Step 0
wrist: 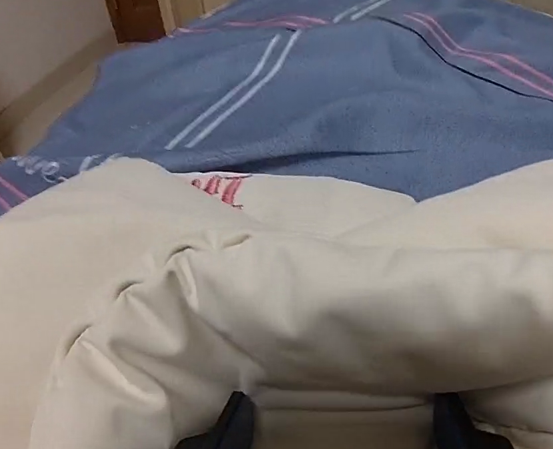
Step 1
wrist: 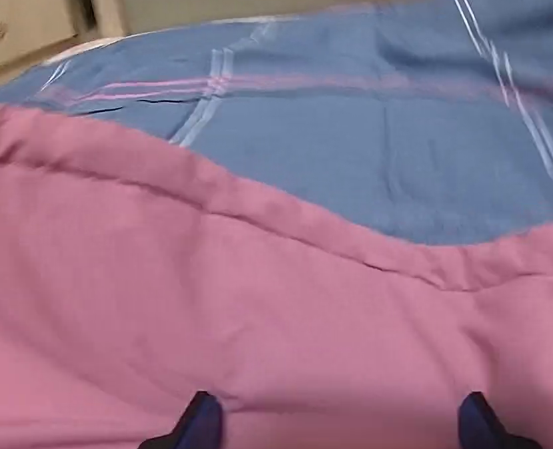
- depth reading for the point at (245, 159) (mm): 304
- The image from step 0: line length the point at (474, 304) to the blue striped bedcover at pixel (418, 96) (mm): 226
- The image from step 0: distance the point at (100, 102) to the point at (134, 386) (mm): 340
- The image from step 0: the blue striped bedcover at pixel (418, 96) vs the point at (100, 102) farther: point at (100, 102)
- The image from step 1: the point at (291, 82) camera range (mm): 393
